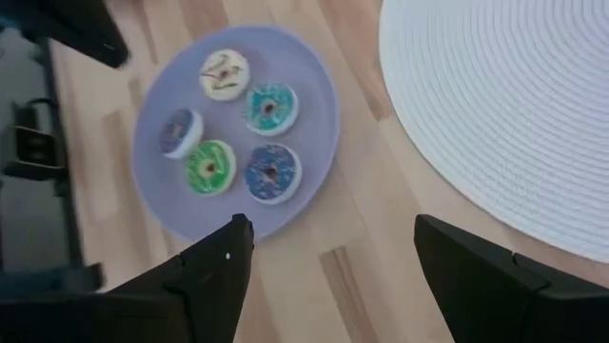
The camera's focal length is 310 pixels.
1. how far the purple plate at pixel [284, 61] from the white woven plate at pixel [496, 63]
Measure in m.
0.170 m
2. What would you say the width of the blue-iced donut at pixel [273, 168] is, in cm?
4.7 cm
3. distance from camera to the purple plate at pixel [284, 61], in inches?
10.9 in
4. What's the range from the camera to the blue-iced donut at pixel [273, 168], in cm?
24.9 cm
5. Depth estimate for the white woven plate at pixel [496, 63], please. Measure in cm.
23.3 cm
